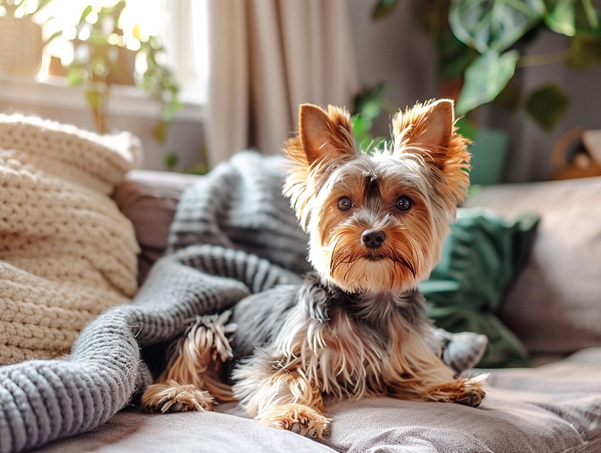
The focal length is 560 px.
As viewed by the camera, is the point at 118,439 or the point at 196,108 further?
the point at 196,108

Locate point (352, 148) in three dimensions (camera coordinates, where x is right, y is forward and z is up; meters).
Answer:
(0.13, 1.41, 0.20)

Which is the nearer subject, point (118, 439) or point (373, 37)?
point (118, 439)

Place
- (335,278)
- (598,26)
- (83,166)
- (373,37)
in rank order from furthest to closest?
1. (373,37)
2. (598,26)
3. (83,166)
4. (335,278)

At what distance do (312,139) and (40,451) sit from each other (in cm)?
88

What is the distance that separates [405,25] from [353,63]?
776mm

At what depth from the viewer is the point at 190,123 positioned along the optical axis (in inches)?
118

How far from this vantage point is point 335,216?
135 centimetres

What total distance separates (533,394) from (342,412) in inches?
24.7

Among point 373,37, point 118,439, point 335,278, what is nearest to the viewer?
point 118,439

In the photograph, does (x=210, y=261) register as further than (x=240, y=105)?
No

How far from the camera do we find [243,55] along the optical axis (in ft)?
9.29

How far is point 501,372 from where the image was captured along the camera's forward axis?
1.75 m

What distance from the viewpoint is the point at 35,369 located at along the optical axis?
0.98 m

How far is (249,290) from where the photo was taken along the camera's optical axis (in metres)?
1.78

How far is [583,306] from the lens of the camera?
2.10m

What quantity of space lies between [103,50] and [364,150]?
4.77 feet

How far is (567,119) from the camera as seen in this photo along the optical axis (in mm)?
3775

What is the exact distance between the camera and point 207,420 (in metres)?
1.15

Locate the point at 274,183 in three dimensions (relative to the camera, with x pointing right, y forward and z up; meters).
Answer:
(-0.09, 2.02, 0.15)

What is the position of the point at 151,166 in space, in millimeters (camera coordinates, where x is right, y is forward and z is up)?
(-757, 2838, 304)

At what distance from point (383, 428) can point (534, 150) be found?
3181mm

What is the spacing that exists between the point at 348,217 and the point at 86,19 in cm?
178
